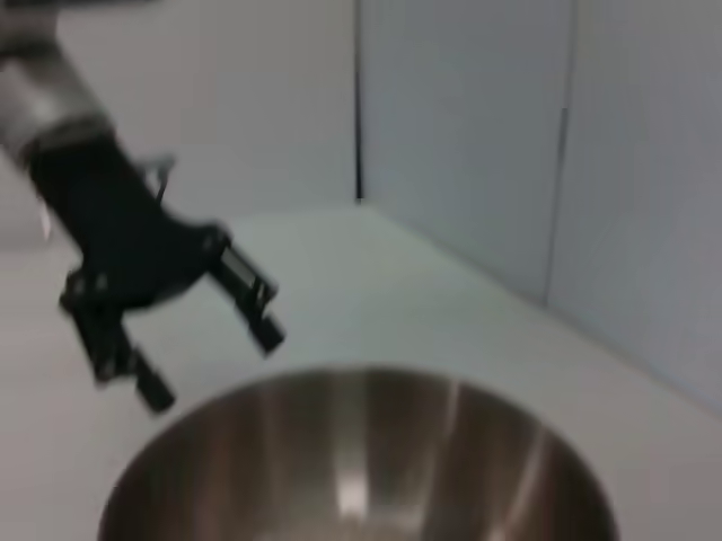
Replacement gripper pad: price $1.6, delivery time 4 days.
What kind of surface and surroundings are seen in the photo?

There is a plain, pale flat surface bordered by light grey and whitish panels.

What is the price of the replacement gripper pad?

$1.6

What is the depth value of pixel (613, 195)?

approximately 0.569 m

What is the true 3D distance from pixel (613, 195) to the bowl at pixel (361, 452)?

approximately 0.315 m

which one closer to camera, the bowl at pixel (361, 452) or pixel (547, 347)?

the bowl at pixel (361, 452)

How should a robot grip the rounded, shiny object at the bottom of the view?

Gently, by its rim

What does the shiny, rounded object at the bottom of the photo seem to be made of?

Brushed or polished metal

